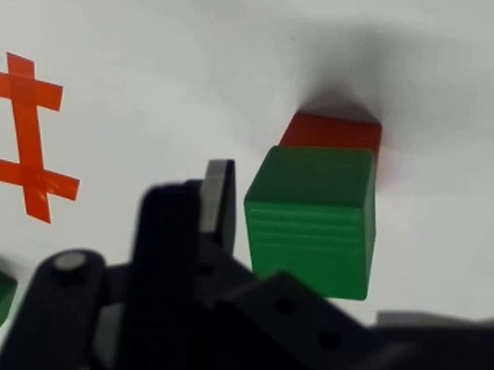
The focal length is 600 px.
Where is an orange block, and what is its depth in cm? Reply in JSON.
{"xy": [312, 130], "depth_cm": 32.0}
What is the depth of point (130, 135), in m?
0.372
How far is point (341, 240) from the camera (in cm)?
24.3
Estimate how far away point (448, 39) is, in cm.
30.1
